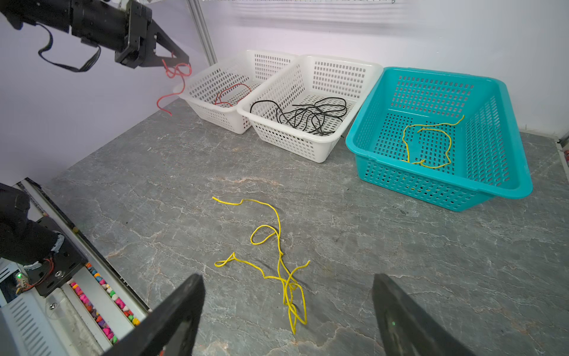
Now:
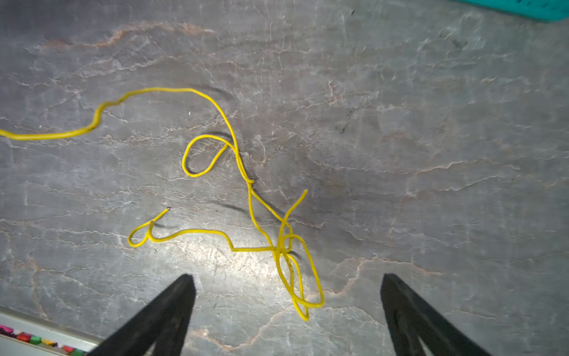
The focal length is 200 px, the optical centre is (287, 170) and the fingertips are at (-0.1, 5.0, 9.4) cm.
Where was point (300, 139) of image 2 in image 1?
[312, 239]
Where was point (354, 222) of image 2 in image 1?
[337, 296]
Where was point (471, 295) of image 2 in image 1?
out of view
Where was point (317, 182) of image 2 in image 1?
[317, 265]
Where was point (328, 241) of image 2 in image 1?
[318, 304]
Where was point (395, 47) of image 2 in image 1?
[368, 207]
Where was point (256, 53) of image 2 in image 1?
[299, 197]
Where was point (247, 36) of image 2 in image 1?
[297, 190]
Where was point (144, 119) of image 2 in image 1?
[241, 213]
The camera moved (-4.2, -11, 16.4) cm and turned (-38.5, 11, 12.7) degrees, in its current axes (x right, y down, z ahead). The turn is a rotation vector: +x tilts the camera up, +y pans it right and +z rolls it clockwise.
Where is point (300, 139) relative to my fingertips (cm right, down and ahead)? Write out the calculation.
Match in image 1: (312, 239)
Lens distortion: small, but non-square pixels can throw off triangulation
Depth by eye ≈ 19.6 cm
Right of the camera = (x − centre x) × depth ÷ focal length = (300 − 287) × 19.6 ÷ 200 = 1.3 cm
Down from the camera = (y − centre y) × depth ÷ focal length = (139 − 170) × 19.6 ÷ 200 = -3.0 cm
Offset = (right, down, depth) − fingertips = (1.3, -3.0, 19.6) − (-0.1, 5.0, 9.4) = (1.4, -8.0, 10.2) cm
If I closed now, would that point be between the fingertips? no
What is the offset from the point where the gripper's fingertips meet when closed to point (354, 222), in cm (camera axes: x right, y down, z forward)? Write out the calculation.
Match in image 1: (337, 296)
Lens distortion: small, but non-square pixels can throw off triangulation
Depth by eye ≈ 19.2 cm
Right of the camera ≈ 6.5 cm
Down from the camera ≈ 4.7 cm
Offset = (right, down, depth) − fingertips = (6.5, 4.7, 19.2) − (-0.1, 5.0, 9.4) = (6.6, -0.3, 9.8) cm
If I closed now, would that point be between the fingertips? no
